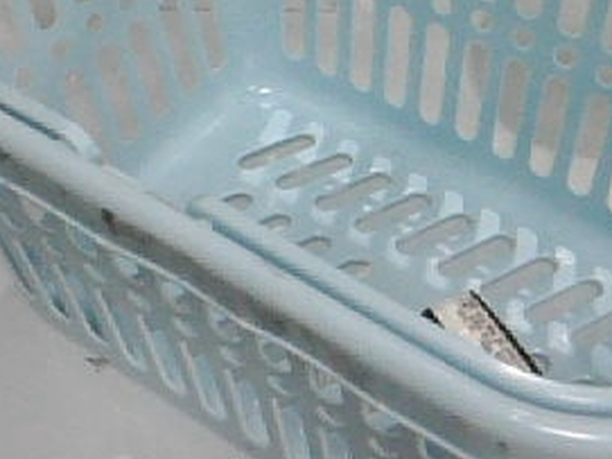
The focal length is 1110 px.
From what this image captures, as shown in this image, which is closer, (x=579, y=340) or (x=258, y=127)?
(x=579, y=340)

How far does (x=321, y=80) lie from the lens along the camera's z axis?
1.718 feet

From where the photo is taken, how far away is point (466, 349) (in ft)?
0.770

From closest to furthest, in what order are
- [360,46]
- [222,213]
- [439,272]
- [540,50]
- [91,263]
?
[222,213] → [91,263] → [540,50] → [439,272] → [360,46]

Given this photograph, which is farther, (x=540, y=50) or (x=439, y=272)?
(x=439, y=272)

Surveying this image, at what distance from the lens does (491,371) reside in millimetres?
231

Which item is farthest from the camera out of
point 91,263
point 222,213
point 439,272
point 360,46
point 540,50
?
point 360,46

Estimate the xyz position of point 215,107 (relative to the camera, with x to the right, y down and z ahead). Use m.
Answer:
(-0.042, -0.057, 0.529)

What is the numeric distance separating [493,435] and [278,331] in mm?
57

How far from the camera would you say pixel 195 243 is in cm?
25.8

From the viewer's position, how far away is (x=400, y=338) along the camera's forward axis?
0.786 feet

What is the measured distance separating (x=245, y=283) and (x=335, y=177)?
259 mm

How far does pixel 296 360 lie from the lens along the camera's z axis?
315 millimetres

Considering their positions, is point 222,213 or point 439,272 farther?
point 439,272

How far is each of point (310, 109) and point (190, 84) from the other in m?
0.057

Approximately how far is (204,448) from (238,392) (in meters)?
0.060

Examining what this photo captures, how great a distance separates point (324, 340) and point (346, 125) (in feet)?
0.949

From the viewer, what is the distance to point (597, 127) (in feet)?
1.484

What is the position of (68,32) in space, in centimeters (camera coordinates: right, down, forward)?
(-9.0, -7.5, 43.9)

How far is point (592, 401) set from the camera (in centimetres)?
22.5

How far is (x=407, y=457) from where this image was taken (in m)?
0.319

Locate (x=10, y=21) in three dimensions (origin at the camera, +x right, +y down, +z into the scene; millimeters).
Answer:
(-105, -74, 412)

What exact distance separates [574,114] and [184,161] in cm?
18.0
